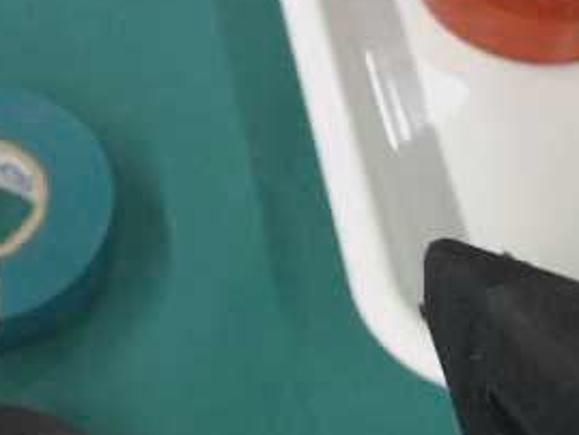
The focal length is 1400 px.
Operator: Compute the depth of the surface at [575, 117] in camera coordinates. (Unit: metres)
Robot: 0.400 m
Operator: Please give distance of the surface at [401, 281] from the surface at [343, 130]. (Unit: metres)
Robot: 0.042 m
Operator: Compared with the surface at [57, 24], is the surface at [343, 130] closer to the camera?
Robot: yes
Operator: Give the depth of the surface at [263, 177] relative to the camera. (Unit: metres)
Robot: 0.384 m
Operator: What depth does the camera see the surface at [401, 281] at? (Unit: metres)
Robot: 0.326 m
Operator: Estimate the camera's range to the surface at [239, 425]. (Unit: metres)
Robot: 0.345 m
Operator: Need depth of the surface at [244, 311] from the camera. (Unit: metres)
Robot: 0.361 m
